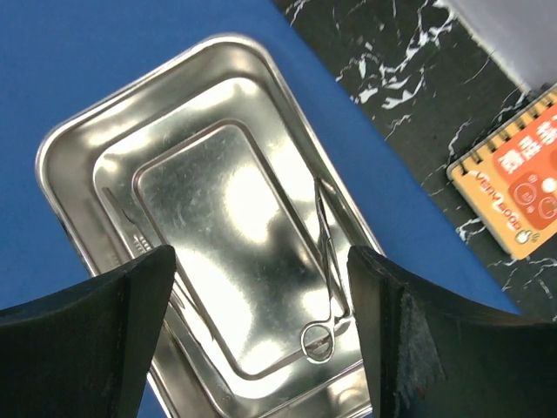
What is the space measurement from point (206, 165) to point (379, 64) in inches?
5.74

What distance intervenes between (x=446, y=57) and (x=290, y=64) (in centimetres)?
11.5

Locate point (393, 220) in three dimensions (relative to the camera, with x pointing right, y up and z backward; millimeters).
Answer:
(80, -6, -240)

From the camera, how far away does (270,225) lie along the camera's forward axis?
9.63 inches

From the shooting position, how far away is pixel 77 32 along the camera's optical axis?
248 mm

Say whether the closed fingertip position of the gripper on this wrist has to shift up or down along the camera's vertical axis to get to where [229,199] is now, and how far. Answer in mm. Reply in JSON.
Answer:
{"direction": "up", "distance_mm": 26}

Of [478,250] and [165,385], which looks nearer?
[165,385]

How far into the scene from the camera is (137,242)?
0.809ft

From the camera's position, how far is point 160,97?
8.76 inches

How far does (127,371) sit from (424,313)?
3.27 inches

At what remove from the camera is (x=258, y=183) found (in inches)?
9.66

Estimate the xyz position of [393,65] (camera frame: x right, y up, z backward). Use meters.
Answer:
(0.084, 0.107, -0.248)

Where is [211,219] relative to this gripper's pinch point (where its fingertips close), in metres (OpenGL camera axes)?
(-0.041, 0.011, -0.096)

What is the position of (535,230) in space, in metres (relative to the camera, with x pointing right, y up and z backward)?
(0.178, -0.013, -0.234)

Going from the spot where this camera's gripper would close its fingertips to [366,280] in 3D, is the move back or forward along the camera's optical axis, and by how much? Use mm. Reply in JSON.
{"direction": "back", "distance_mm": 33}

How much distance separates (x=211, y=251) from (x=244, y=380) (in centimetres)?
9.5

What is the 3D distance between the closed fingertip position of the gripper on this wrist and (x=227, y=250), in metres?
0.100

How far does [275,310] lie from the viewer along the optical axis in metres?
0.244

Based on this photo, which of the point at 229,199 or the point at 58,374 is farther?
the point at 229,199

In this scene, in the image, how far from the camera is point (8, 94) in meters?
0.249

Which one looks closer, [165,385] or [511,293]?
[165,385]

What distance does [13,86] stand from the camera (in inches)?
9.79

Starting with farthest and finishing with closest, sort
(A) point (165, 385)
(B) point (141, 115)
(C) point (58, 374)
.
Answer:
1. (B) point (141, 115)
2. (A) point (165, 385)
3. (C) point (58, 374)

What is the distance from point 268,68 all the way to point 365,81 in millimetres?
83

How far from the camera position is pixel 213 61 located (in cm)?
21.5

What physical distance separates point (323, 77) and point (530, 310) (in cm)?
22.4

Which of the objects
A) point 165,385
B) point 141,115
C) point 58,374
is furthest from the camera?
point 141,115
